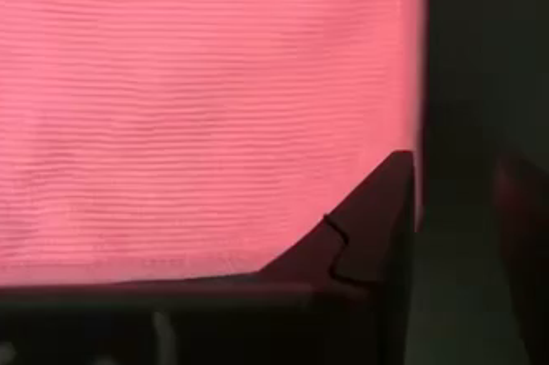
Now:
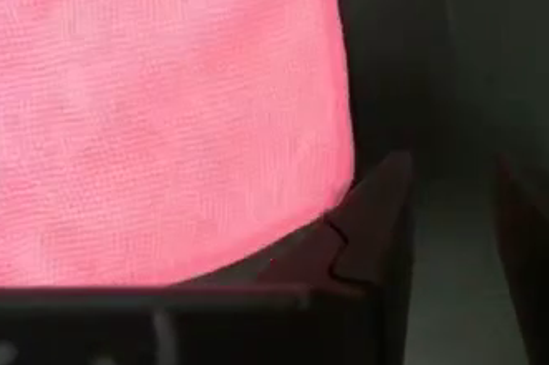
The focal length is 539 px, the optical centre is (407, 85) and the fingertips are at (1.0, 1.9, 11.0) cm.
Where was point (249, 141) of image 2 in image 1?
[304, 150]
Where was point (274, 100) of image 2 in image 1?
[341, 112]
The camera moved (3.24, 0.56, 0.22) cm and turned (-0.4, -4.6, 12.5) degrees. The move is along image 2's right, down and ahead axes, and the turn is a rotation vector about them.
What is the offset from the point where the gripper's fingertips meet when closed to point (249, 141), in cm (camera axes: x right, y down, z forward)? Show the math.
Same point in image 1: (304, 150)
Lens distortion: small
Corrected for the turn = (304, 150) rotated by (0.4, 4.6, -12.5) degrees = (364, 161)
Shift in x = 364 - 249 = 115 px
Pixels from centre = 364 - 407 = -43 px
Depth = (focal length * move right - pixels from centre * move ahead) / shift = (539 * 3.24 - (-43) * 0.22) / 115 = (1746.36 - (-9.46)) / 115 = 1755.82 / 115 = 15.3 cm
Right of the camera = (x - centre x) * depth / focal length = (249 - 407) * 15.3 / 539 = -4.5 cm
Down from the camera = (y - centre y) * depth / focal length = (141 - 85) * 15.3 / 539 = 1.6 cm
From the fingertips = (right, down, depth) - fingertips = (-4.5, 1.6, 15.3) - (1.0, 1.9, 11.0) = (-5.5, -0.3, 4.3) cm
Between the fingers? no
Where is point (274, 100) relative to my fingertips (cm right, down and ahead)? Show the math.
Same point in image 1: (341, 112)
Lens distortion: small
Corrected for the turn = (341, 112) rotated by (0.4, 4.6, -12.5) degrees = (391, 117)
Shift in x = 391 - 274 = 117 px
Pixels from centre = 391 - 407 = -16 px
Depth = (focal length * move right - pixels from centre * move ahead) / shift = (539 * 3.24 - (-16) * 0.22) / 117 = (1746.36 - (-3.52)) / 117 = 1749.88 / 117 = 15.0 cm
Right of the camera = (x - centre x) * depth / focal length = (274 - 407) * 15.0 / 539 = -3.7 cm
Down from the camera = (y - centre y) * depth / focal length = (100 - 85) * 15.0 / 539 = 0.4 cm
From the fingertips = (right, down, depth) - fingertips = (-3.7, 0.4, 15.0) - (1.0, 1.9, 11.0) = (-4.7, -1.5, 4.0) cm
Between the fingers? no
